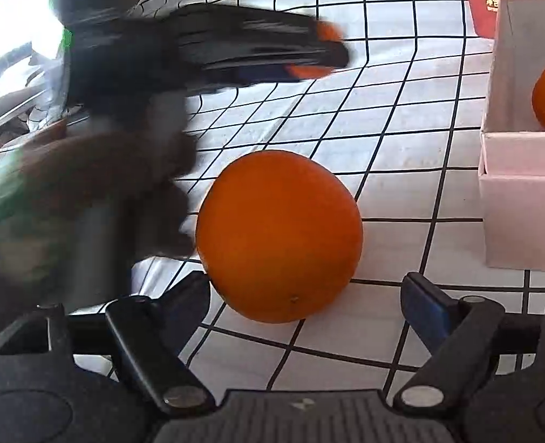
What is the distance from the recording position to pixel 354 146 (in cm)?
26.6

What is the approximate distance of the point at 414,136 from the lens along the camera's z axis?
24.5 centimetres

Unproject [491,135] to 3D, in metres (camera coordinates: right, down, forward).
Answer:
(0.070, -0.026, 0.113)

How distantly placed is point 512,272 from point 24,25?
26.72 inches

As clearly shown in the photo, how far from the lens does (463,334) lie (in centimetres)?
7.5

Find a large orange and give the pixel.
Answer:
(279,235)

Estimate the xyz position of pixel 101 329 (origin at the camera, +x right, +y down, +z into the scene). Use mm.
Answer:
(-41, 26, 87)

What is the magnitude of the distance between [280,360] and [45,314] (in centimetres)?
11.2

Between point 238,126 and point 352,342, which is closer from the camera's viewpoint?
point 352,342

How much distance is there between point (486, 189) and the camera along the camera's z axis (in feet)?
0.415

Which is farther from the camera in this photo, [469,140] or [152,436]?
[469,140]

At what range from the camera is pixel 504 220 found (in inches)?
5.21

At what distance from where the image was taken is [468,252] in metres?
0.167

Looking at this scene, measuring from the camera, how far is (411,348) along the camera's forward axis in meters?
0.148

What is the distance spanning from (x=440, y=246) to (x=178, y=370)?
146 millimetres

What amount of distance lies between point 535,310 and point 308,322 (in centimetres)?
9.9

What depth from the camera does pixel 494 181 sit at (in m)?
0.122

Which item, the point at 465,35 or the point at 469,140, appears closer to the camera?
the point at 469,140
